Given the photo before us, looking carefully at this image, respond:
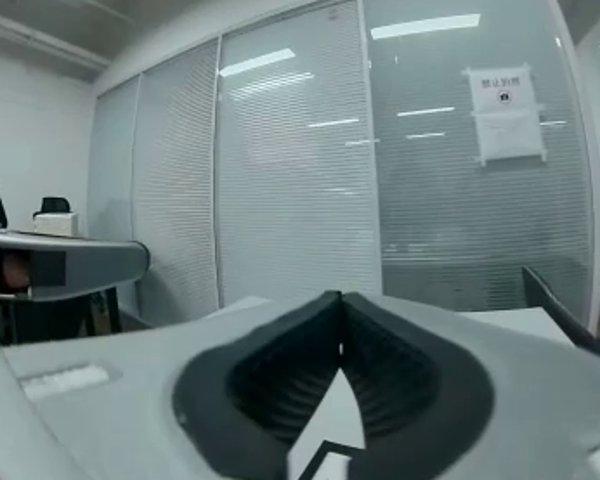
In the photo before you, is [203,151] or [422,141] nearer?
[422,141]

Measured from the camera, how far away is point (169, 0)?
1.930 metres

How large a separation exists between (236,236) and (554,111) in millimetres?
2027

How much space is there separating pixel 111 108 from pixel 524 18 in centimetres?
391.5

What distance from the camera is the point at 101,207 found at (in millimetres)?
2774

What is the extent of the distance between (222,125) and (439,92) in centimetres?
145.2

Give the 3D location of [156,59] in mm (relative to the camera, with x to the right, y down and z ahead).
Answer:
(-1484, -1652, 2054)

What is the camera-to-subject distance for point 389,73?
118.3 cm

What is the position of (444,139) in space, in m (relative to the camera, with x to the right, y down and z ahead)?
(0.732, -0.480, 1.131)

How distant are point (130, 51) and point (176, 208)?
208.2cm

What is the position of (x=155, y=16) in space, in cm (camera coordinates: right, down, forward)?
(-171.1, -228.2, 205.3)

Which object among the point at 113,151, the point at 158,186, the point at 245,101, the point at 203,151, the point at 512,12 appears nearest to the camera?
the point at 512,12

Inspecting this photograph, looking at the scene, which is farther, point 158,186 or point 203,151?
point 158,186

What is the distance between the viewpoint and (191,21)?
1805mm

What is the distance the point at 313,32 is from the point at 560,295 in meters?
2.125

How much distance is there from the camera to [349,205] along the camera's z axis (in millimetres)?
1414

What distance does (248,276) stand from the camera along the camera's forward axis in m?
1.803

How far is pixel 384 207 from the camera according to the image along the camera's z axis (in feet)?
4.375

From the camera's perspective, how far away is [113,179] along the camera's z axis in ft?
8.450

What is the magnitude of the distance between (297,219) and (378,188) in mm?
516

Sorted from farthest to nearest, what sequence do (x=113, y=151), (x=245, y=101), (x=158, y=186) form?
(x=113, y=151) → (x=158, y=186) → (x=245, y=101)

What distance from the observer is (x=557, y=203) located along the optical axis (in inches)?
37.21

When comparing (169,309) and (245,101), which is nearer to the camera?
(245,101)
